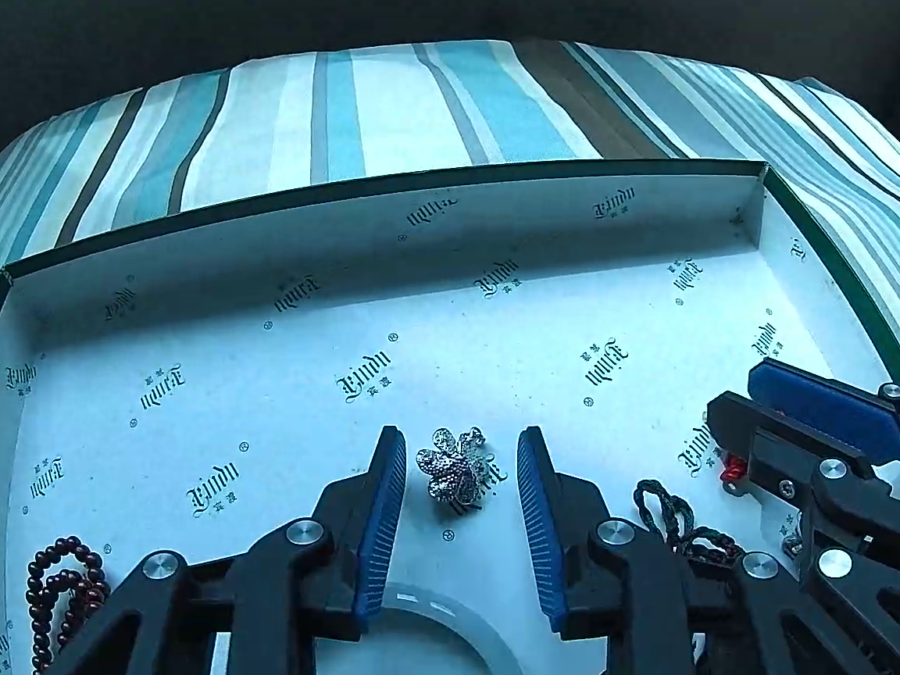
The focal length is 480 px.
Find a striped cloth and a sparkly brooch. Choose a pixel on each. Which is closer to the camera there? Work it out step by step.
Striped cloth: at (298, 119), depth ≈ 23.7 cm
Sparkly brooch: at (463, 473), depth ≈ 12.5 cm
Compare the depths: 12.5 < 23.7
Closer: sparkly brooch
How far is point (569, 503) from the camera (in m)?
0.091
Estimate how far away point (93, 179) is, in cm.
23.7
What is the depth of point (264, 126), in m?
0.236
